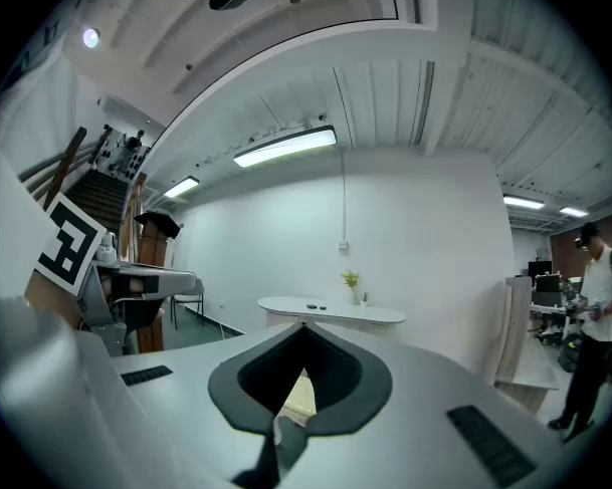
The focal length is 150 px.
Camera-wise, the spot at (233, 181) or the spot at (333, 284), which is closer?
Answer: the spot at (333, 284)
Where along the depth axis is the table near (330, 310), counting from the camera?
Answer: about 3.2 ft
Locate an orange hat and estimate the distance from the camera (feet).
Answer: I don't see the orange hat anywhere in the frame.
